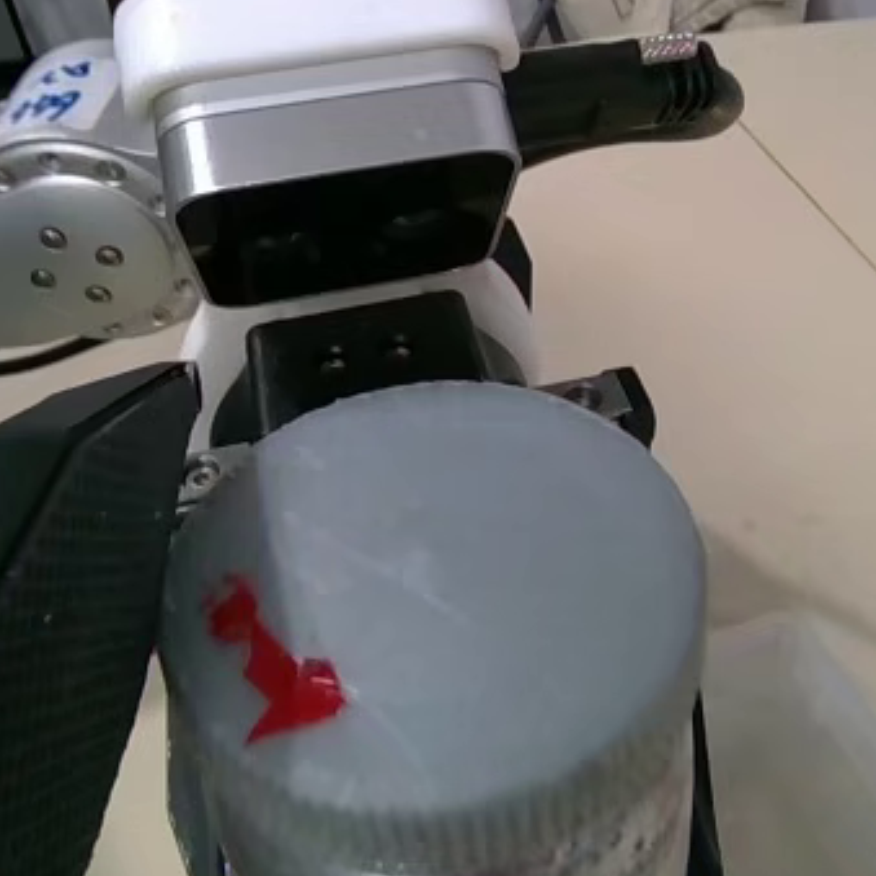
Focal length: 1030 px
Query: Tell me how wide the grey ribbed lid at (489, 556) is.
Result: about 4.4 centimeters
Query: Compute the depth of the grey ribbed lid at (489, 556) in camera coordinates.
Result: about 8.1 centimeters
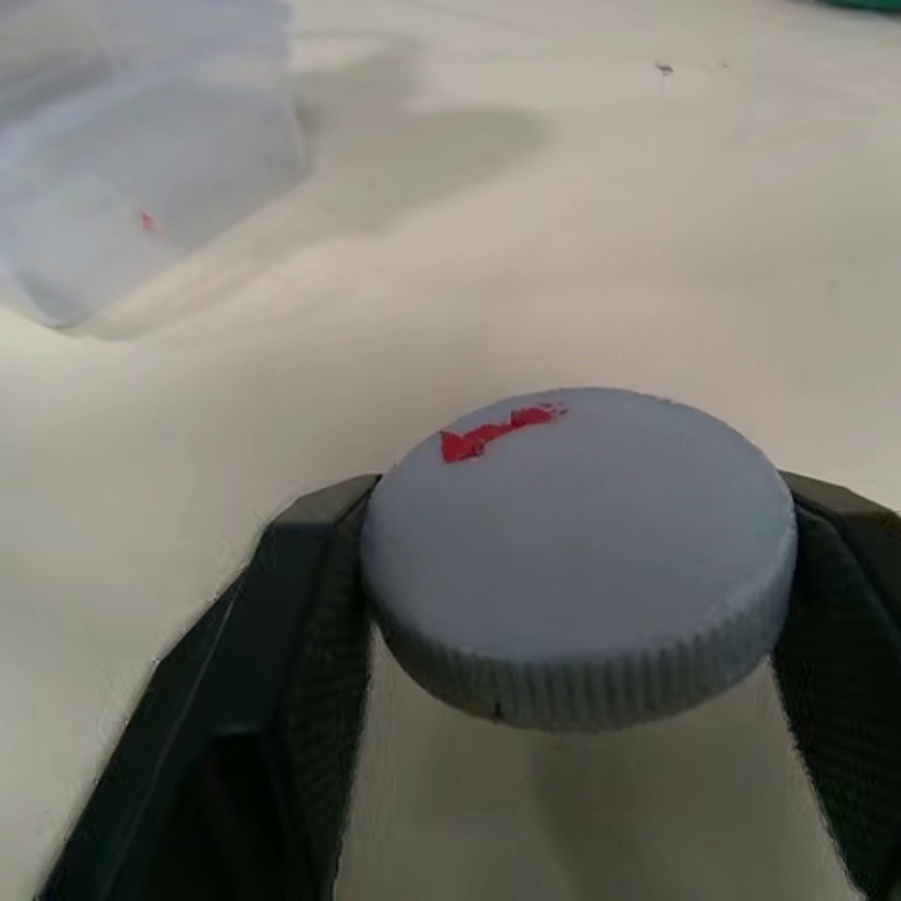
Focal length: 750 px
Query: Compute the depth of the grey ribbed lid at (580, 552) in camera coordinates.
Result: about 7.5 centimeters
